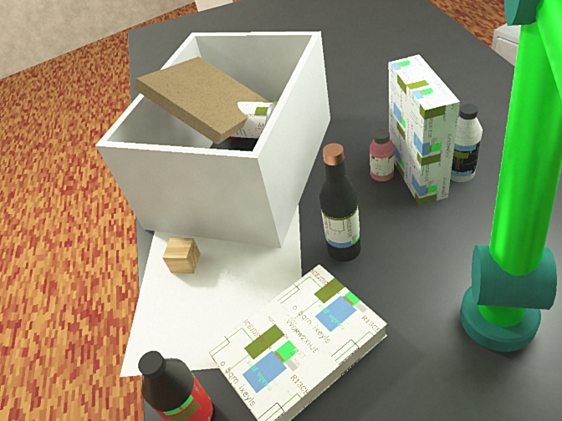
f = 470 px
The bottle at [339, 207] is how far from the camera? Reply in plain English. The camera is 72.7 cm from the bottle at [339, 207].
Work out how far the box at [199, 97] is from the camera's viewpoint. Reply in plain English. It's about 83.1 cm away.
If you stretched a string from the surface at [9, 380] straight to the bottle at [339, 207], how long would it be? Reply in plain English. Roughly 154.1 cm in a straight line.
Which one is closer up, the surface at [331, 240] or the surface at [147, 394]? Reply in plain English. The surface at [147, 394] is closest.
